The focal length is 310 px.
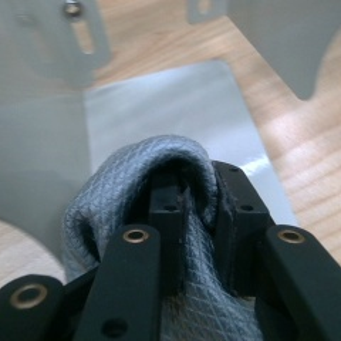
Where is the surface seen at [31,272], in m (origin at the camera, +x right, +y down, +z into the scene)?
(-0.059, 0.044, 0.131)

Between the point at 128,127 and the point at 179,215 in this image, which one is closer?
the point at 179,215

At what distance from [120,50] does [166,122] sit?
6.7 cm

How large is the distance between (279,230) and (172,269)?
0.028 meters

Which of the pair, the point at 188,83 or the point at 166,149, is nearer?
the point at 166,149

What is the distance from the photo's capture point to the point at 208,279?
0.082m

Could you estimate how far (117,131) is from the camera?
0.164 m

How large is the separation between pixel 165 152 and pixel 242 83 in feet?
0.324

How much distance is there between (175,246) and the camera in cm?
7.8

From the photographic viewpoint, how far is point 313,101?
0.164 metres

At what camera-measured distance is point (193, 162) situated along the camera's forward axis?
0.097 metres

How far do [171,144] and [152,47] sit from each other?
12.0cm

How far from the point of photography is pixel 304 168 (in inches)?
5.73

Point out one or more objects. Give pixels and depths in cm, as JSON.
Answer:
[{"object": "flat base plate", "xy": [176, 107], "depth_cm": 16.9}, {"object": "cloth", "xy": [148, 164], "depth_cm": 9.5}]

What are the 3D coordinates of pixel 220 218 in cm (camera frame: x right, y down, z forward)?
(1.4, 1.4, 8.8)

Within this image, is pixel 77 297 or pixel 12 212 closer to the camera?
pixel 77 297

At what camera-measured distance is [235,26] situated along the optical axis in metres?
0.198

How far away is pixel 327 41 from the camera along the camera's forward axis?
0.185 meters
